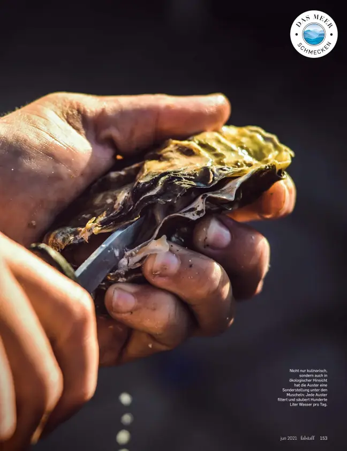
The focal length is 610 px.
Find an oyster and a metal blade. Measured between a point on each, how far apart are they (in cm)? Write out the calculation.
Oyster: pixel (170, 194), depth ≈ 23.6 cm
Metal blade: pixel (106, 256), depth ≈ 23.6 cm
Offset across the image ≈ 3.5 cm
Depth offset = 23.6 - 23.6 = 0.0 cm
Distance = √(offset across the image² + depth offset²) = √(3.5² + 0.0²) = 3.5 cm
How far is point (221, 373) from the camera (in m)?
0.343
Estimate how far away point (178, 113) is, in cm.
28.3
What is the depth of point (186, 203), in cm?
24.3
